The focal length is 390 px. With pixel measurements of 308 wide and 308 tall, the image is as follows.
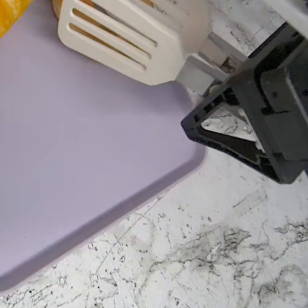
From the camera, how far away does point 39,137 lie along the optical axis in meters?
0.281

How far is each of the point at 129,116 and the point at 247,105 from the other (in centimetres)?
14.3

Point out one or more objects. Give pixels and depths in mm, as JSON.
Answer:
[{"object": "lilac tray", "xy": [9, 161], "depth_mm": 259}]

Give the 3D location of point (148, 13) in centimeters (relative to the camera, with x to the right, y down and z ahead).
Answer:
(-0.5, -8.3, 25.2)

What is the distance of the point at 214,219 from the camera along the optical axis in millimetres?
393

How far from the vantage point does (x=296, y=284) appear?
1.473ft

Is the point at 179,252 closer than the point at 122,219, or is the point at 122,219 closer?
the point at 122,219

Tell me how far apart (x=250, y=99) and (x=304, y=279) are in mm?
296

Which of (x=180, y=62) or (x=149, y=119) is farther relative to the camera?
(x=149, y=119)

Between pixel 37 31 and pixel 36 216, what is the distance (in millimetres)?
143

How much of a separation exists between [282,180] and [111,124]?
0.141m

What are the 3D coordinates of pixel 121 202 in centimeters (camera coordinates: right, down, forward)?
(-2.8, 3.7, 31.9)

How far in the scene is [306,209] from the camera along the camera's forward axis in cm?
49.8

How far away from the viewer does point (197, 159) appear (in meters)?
0.388

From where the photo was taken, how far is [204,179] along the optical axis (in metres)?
0.399

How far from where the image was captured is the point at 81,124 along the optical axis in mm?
311

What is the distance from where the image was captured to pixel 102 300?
0.944 ft

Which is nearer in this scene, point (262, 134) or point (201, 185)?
point (262, 134)
